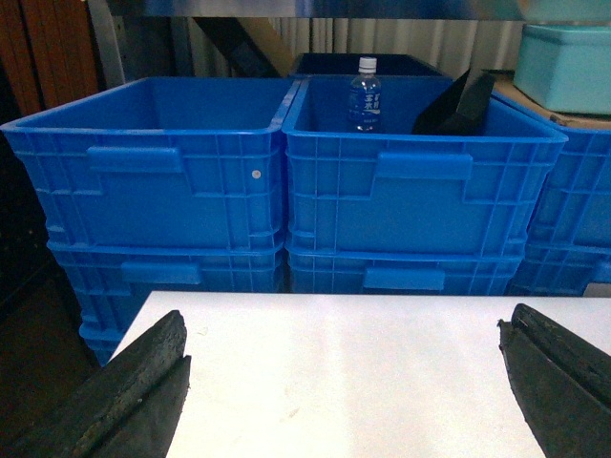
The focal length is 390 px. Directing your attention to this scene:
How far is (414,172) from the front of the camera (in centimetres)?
42.1

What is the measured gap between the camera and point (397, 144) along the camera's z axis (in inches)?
16.41

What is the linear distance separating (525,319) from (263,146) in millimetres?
367

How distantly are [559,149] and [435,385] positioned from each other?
0.948ft

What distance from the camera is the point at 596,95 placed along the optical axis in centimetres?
51.1

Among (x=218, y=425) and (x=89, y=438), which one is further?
(x=218, y=425)

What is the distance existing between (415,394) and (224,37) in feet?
3.744

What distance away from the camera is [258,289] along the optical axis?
529 mm

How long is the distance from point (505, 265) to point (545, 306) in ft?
0.228

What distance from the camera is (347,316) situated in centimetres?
47.2

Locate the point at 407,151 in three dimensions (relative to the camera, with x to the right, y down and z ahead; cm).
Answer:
(10.1, -9.4, 41.9)

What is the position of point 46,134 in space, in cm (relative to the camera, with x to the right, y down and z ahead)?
(-29.4, -11.4, 42.3)

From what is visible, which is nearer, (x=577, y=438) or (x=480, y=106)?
(x=577, y=438)

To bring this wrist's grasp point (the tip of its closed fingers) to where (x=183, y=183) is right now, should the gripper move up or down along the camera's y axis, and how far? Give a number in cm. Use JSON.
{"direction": "up", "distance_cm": 8.5}

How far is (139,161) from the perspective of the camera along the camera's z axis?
1.393ft

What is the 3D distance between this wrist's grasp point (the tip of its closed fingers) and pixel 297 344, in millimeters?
347

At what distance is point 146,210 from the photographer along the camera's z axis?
46.8cm

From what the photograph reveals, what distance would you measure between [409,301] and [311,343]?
0.144m

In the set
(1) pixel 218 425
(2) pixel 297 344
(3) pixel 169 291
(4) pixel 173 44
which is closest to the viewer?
(1) pixel 218 425

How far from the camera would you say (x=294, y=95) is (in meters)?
0.610

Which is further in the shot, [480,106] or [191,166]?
[480,106]

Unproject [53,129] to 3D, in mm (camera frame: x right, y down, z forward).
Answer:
(-286, -120, 423)

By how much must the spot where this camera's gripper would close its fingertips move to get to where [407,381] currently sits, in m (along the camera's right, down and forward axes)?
(0.086, 0.124, 0.292)

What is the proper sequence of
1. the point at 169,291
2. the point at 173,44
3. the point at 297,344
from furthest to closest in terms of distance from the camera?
the point at 173,44, the point at 169,291, the point at 297,344

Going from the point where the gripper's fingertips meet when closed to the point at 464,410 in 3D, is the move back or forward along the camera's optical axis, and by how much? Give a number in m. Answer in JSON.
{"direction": "forward", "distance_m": 0.263}

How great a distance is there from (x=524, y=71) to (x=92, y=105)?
0.672 metres

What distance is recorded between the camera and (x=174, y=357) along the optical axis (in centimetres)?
9.1
